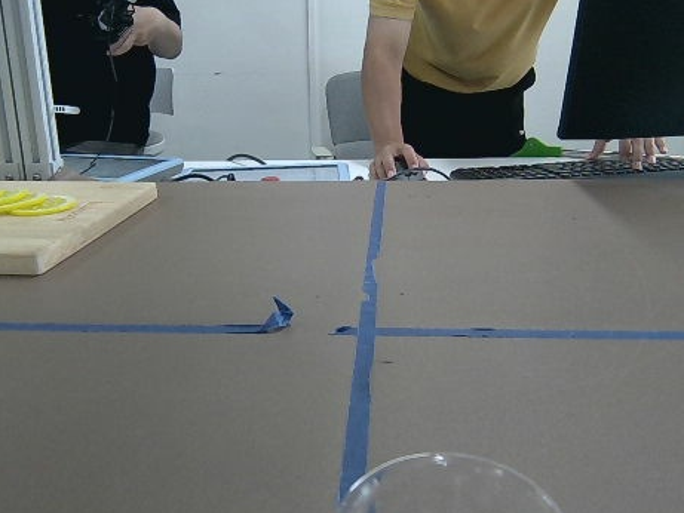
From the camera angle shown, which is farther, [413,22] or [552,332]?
[413,22]

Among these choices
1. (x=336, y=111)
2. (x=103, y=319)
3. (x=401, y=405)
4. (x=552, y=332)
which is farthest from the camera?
(x=336, y=111)

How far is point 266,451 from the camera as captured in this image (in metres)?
0.285

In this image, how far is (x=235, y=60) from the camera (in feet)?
8.440

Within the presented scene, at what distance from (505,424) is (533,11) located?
4.507ft

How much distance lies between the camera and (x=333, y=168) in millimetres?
1205

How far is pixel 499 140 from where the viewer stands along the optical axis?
5.784ft

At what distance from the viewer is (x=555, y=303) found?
42.9 centimetres

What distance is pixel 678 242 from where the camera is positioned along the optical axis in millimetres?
541

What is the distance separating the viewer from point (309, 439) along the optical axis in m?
0.293

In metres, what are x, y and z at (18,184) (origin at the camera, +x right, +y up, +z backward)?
(-0.335, 0.075, -0.703)

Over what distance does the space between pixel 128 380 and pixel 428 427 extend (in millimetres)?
151

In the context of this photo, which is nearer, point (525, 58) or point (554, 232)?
point (554, 232)

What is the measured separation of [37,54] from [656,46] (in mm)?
689

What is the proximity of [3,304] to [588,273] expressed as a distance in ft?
1.286

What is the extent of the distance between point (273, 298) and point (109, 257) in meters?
0.183

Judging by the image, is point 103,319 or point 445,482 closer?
point 445,482

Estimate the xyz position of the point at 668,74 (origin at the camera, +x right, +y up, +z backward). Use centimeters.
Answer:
(38.1, 21.2, -80.1)

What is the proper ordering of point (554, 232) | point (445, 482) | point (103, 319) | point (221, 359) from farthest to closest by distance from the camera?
1. point (554, 232)
2. point (103, 319)
3. point (221, 359)
4. point (445, 482)

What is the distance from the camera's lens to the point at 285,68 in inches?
101.38

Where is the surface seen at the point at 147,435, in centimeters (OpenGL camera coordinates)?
(-8.4, -7.7, -29.8)

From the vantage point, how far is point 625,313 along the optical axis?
0.413 m

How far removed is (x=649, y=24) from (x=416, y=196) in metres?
0.344
